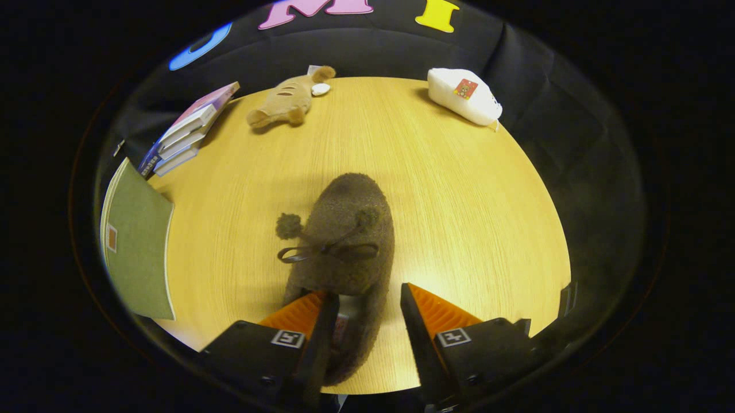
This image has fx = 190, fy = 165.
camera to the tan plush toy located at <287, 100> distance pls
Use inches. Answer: 10.3 in from the camera.
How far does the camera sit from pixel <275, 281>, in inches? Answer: About 7.3 in from the camera.
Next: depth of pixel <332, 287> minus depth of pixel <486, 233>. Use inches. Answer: That's about -4.0 in.
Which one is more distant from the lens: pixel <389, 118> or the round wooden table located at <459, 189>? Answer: My answer is pixel <389, 118>.
